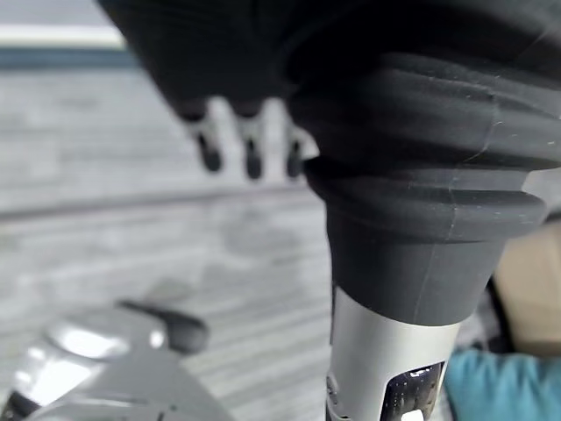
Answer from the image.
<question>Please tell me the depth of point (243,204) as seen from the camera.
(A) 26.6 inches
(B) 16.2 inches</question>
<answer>A</answer>
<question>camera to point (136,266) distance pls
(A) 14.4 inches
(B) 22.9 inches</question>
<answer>B</answer>
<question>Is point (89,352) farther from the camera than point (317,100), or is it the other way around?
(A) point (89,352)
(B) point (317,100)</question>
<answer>A</answer>
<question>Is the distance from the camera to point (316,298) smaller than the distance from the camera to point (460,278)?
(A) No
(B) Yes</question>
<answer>A</answer>
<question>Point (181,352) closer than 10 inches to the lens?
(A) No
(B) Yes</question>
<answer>A</answer>
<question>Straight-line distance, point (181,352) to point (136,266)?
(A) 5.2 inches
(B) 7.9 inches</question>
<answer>B</answer>
